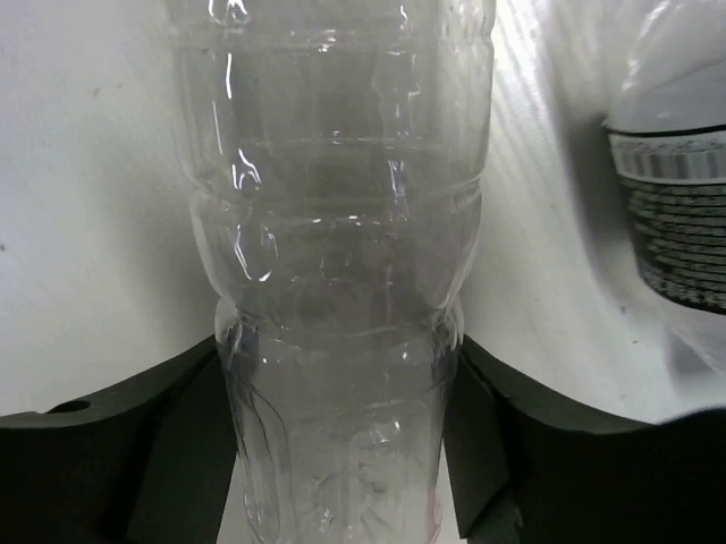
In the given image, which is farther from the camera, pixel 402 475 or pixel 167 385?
pixel 402 475

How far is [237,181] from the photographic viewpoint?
12.6 cm

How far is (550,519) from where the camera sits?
64 millimetres

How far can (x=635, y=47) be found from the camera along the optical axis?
109mm

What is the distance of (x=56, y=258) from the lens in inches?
5.89

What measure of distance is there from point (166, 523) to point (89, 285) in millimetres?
101

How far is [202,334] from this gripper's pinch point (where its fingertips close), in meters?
0.052

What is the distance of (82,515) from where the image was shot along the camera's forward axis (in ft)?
0.204

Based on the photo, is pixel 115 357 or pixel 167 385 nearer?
pixel 167 385

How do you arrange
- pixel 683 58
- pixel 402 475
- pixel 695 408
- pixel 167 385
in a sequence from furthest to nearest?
pixel 695 408, pixel 402 475, pixel 683 58, pixel 167 385

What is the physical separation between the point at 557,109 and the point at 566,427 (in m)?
0.088

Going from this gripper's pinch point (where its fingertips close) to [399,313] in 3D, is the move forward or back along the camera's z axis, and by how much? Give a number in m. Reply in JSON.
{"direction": "back", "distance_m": 0.022}

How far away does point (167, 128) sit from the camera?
12.7cm

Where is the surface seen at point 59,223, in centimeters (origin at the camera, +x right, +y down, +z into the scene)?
(-9.9, -1.8, 14.4)

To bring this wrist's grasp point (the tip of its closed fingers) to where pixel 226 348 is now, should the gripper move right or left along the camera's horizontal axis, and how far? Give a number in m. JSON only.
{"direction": "left", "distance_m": 0.030}

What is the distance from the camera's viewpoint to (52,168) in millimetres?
135

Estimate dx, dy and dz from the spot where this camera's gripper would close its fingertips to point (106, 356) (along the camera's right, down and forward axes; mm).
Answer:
(-91, 13, 18)

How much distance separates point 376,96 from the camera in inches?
4.58

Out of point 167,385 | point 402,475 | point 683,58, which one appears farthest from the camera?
point 402,475

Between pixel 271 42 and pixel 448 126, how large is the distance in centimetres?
5.1

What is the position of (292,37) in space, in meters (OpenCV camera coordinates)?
(-0.018, -0.061, 0.111)

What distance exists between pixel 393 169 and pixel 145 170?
0.245ft

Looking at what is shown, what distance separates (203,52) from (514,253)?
104 mm

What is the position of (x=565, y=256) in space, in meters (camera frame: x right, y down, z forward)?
(0.062, -0.007, 0.135)

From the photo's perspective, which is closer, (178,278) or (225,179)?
(225,179)

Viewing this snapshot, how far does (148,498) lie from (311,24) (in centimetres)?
10.9

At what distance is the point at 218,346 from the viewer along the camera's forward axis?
0.379 feet
